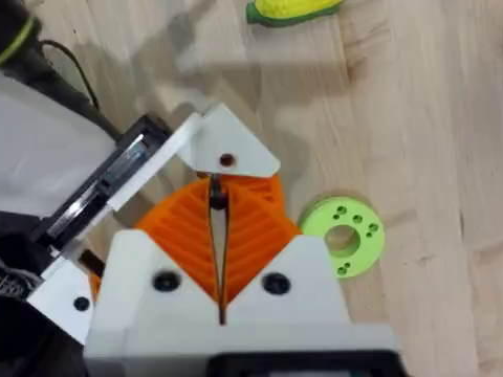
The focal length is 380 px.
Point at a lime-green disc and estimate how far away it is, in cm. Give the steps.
Pixel: (332, 213)
Edge pixels: (321, 200), (372, 265)
Apparent size = sqrt((372 - 321)^2 + (265 - 200)^2) = 83 px
Actual size: about 9.0 cm
Depth = focal length * actual size / apparent size = 380 * 9.0 / 83 = 41.2 cm
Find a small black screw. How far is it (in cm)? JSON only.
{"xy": [81, 303], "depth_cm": 24.5}
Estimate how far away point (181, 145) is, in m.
0.211
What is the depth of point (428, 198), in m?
0.402
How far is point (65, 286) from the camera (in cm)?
23.9
